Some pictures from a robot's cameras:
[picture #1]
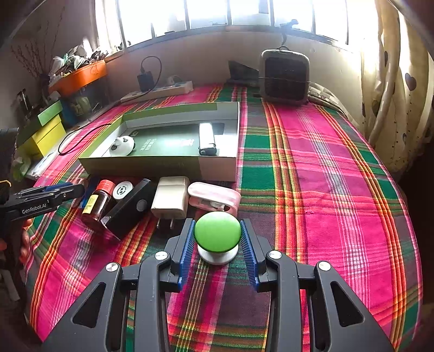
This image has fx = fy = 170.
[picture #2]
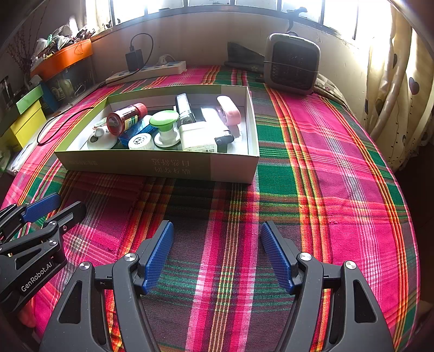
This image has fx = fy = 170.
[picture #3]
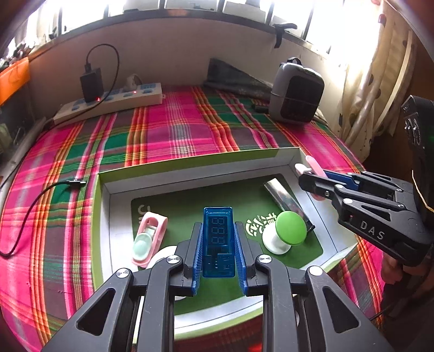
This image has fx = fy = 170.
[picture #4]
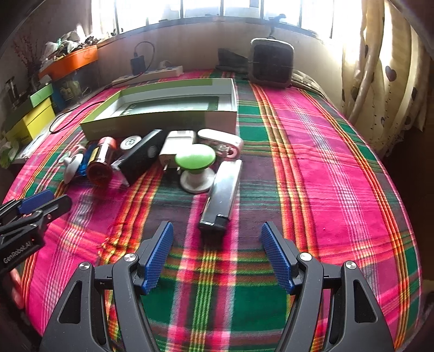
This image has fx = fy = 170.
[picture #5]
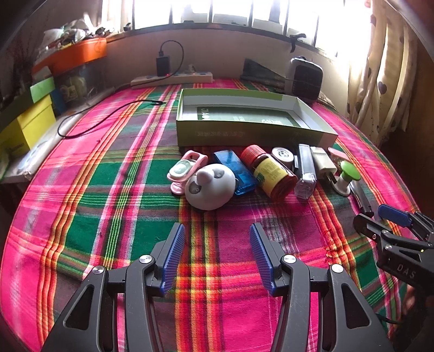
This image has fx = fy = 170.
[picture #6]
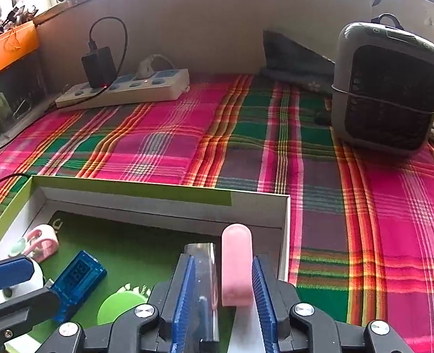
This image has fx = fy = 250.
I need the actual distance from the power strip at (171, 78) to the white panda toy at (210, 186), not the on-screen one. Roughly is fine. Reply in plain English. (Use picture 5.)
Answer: Around 17 inches, point to point.
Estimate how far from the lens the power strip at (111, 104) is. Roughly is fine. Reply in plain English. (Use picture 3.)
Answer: The power strip at (111, 104) sits about 10 inches away.
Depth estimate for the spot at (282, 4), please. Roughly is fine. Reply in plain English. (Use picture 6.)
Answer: The spot at (282, 4) sits about 13 inches away.
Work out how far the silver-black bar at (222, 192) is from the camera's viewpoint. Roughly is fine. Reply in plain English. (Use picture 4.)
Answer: Close to 5 inches.
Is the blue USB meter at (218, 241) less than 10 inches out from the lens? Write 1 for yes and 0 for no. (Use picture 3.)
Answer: 1
